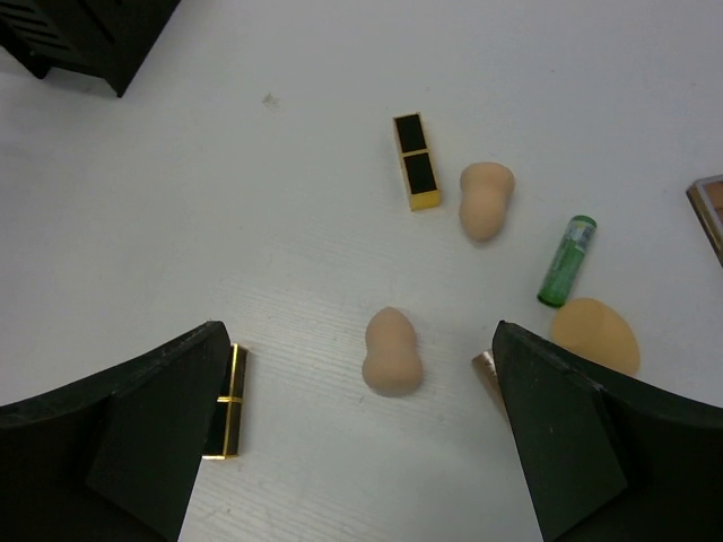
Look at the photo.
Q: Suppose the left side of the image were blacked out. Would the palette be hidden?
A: no
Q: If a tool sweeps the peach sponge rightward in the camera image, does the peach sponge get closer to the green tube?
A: yes
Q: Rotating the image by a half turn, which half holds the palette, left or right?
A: left
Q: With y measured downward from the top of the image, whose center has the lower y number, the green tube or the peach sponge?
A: the green tube
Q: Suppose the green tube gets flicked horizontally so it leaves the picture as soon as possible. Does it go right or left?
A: right
